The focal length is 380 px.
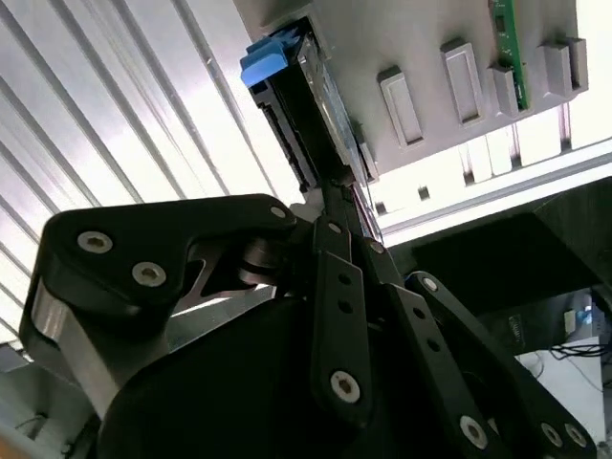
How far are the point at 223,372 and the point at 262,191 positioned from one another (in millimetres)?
278

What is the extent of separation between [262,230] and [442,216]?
27.8 centimetres

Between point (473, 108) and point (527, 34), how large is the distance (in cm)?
5.7

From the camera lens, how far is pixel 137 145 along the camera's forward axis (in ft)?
1.034

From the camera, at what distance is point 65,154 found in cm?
32.1

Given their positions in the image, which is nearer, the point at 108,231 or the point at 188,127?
the point at 108,231

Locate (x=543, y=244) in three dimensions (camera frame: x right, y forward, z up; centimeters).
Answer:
(72.8, 114.5, -5.1)

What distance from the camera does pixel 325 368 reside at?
6.6 centimetres

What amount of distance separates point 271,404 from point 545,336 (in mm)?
1277

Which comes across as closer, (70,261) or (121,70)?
(70,261)

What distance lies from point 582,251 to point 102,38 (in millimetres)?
1552

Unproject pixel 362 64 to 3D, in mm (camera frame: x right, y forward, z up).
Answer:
(41, 270, 117)

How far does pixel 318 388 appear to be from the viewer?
62 millimetres

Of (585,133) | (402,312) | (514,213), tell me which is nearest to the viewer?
(402,312)

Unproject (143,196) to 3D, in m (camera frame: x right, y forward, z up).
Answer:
(-0.146, 0.341, 0.028)

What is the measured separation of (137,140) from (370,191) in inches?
7.97

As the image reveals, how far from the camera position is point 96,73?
28.6cm

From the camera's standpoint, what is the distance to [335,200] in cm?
14.6

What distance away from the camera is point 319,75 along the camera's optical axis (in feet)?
0.598

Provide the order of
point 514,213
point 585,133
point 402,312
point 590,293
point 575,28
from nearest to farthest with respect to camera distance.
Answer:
1. point 402,312
2. point 575,28
3. point 585,133
4. point 590,293
5. point 514,213

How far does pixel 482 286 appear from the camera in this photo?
1124 millimetres

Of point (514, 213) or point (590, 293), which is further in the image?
point (514, 213)

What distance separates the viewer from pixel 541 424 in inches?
3.16
